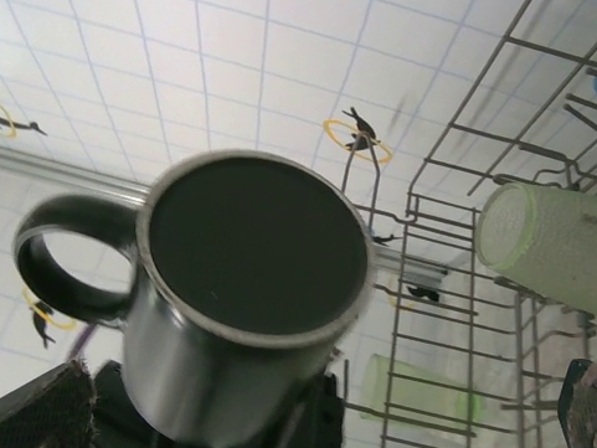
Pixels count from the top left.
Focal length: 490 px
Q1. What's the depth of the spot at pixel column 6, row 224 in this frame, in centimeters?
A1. 88.8

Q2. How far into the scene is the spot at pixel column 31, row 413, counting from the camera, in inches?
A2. 3.1

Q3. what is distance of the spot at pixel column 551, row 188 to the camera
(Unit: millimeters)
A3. 292

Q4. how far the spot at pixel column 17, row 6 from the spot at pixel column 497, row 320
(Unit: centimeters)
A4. 69.4

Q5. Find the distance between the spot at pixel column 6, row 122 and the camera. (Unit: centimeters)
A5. 81.6

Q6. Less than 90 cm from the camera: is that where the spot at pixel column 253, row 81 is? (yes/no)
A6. Yes.

